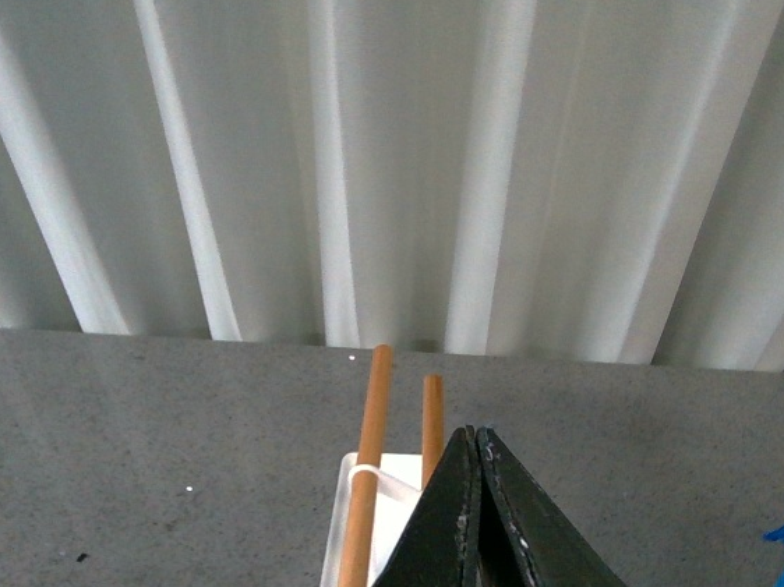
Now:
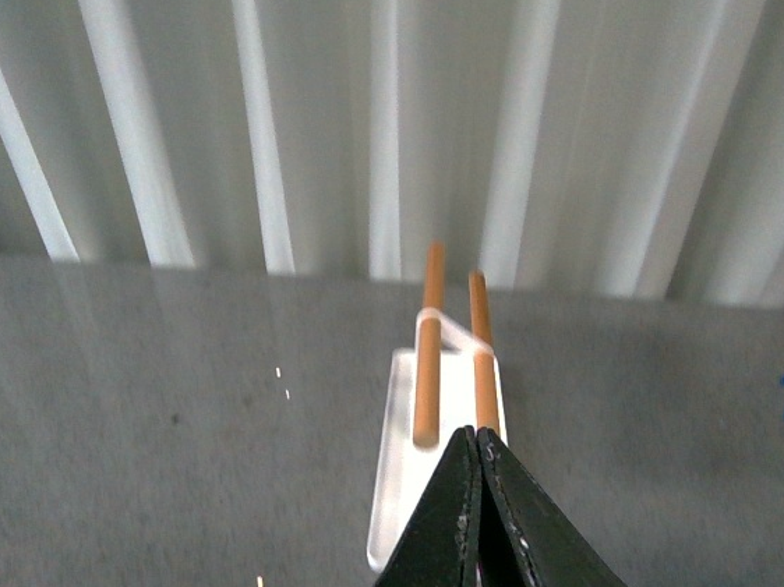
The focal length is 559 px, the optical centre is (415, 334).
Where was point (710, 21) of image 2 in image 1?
[701, 73]
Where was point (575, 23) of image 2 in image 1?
[545, 75]
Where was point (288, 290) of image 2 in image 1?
[231, 365]
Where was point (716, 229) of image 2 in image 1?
[708, 288]
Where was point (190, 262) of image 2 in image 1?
[123, 330]
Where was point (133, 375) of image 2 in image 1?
[39, 492]
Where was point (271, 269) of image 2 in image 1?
[215, 337]
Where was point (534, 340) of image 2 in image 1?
[506, 427]
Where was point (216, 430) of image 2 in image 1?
[129, 571]
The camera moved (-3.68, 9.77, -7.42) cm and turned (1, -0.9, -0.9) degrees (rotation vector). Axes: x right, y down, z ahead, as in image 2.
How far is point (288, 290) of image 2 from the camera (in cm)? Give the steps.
Same point in image 1: (231, 365)
Lens distortion: small
With the camera's turn undone = (231, 365) rotated by (-1, 0.9, 0.9) degrees = (240, 372)
Parallax in y = 372 - 290 = 82 px
Pixels from centre = 372 - 334 = 38 px
Depth = (focal length * move down - pixels from centre * move ahead) / parallax = (559 * 9.77 - 38 * (-7.42)) / 82 = (5461.43 - (-281.96)) / 82 = 5743.39 / 82 = 70.0 cm
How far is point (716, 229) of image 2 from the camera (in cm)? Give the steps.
Same point in image 1: (708, 288)
Lens distortion: small
With the camera's turn undone = (708, 288) rotated by (-1, 0.9, 0.9) degrees = (720, 302)
Parallax in y = 302 - 229 = 73 px
Pixels from centre = 302 - 334 = -32 px
Depth = (focal length * move down - pixels from centre * move ahead) / parallax = (559 * 9.77 - (-32) * (-7.42)) / 73 = (5461.43 - 237.44) / 73 = 5223.99 / 73 = 71.6 cm
